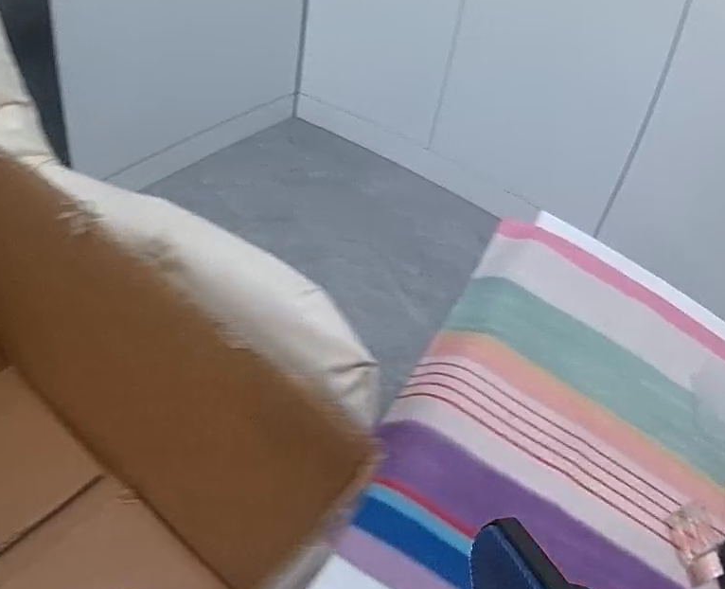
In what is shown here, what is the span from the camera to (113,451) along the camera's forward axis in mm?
325

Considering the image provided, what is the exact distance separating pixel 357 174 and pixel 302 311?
1174mm

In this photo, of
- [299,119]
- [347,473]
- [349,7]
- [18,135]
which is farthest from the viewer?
[299,119]

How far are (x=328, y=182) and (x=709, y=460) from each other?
1152mm

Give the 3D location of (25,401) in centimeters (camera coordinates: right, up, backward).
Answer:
(-24.4, -7.6, -36.7)

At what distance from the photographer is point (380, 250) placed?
4.172 feet

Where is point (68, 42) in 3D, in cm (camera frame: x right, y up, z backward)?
(-50.7, 48.3, -89.7)

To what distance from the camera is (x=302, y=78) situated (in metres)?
1.58

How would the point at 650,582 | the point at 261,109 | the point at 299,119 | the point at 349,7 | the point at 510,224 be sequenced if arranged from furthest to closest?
the point at 299,119 → the point at 261,109 → the point at 349,7 → the point at 510,224 → the point at 650,582

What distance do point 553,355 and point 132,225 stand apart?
34.2 centimetres

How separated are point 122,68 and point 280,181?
0.48 metres

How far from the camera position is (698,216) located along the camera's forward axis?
1137 mm

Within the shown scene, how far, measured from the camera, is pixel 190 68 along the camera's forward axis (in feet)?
3.98

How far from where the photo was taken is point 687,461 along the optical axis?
41.7 cm

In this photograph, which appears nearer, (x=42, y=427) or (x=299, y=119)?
(x=42, y=427)

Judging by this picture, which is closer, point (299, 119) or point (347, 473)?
point (347, 473)

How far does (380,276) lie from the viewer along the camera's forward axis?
3.972 ft

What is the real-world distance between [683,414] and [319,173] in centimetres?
113.9

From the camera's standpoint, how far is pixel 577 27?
1.09 m

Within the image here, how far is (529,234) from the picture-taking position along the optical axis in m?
0.59

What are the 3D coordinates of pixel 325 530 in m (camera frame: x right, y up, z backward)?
(-0.008, -0.063, -0.148)

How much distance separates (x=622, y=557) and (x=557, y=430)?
0.351ft

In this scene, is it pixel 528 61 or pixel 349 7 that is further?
pixel 349 7
